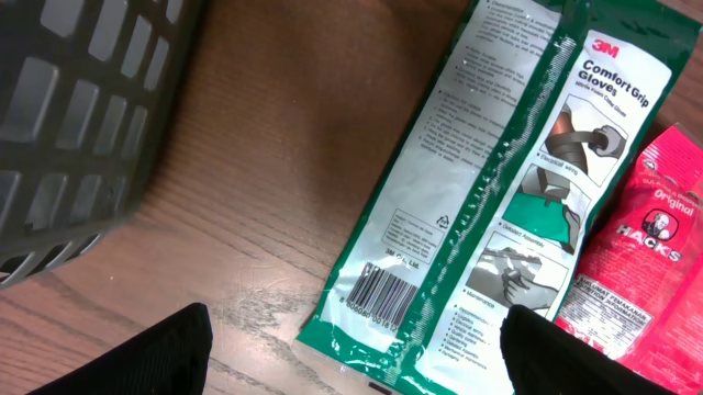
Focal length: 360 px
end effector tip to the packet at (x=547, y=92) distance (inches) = 7.7
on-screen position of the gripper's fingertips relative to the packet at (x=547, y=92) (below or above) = below
